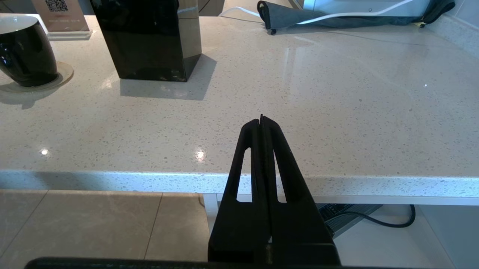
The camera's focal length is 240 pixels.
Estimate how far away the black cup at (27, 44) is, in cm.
40.9
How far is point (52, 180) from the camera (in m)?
0.305
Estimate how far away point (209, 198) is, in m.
0.340
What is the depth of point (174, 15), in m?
0.371
